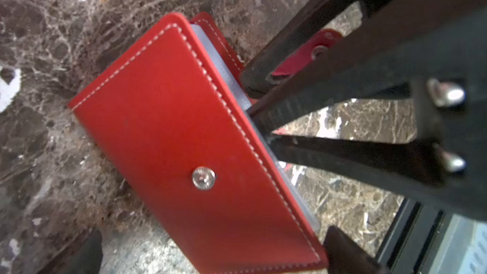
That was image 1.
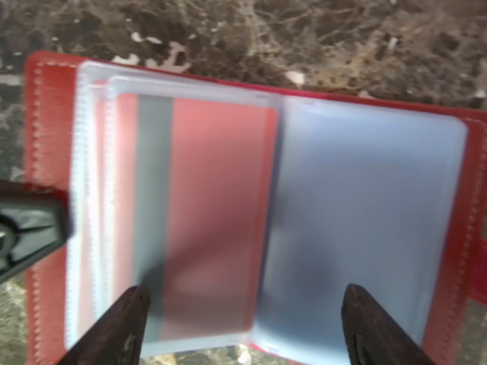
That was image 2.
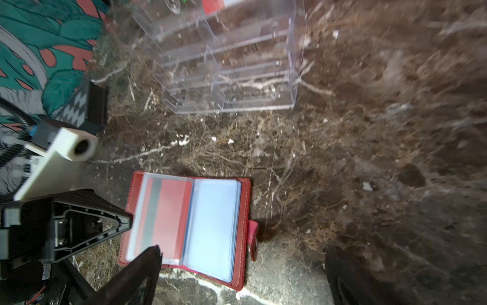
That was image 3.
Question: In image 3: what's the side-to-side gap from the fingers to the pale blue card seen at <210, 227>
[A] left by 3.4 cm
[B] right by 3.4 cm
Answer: [A]

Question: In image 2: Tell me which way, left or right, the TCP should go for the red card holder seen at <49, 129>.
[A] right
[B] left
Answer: [B]

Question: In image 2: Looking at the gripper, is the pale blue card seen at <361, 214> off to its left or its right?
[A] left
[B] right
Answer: [B]

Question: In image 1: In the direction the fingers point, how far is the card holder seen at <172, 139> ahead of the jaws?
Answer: 1.4 cm

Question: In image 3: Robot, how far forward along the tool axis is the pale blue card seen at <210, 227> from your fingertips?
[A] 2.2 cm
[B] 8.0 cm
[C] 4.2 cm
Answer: [B]

